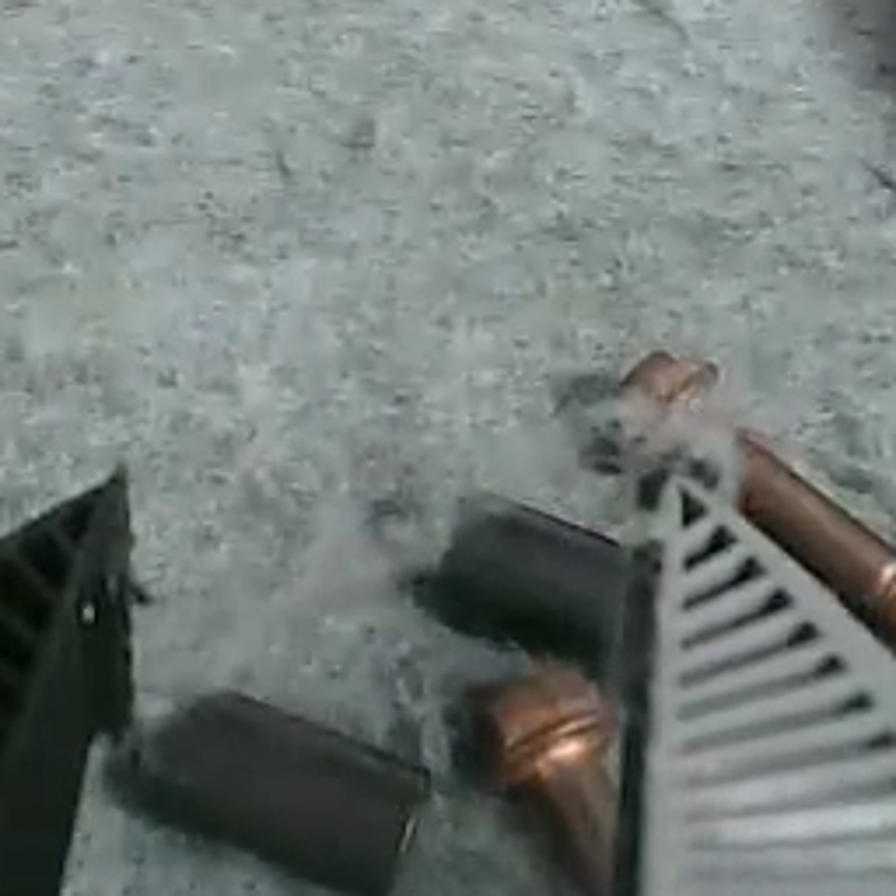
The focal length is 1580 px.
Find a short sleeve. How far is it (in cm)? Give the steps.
Location: (281, 792)
Opposite edges: (241, 852), (295, 715)
Size in the image = sqrt((295 - 241)^2 + (852 - 715)^2) = 147 px
Real size ≈ 1.7 cm
Distance from the camera = focal length * real size / size in the image = 1580 * 1.7 / 147 = 18.3 cm
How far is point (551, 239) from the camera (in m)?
0.275
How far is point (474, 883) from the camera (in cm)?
19.5
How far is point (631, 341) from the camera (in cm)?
25.9
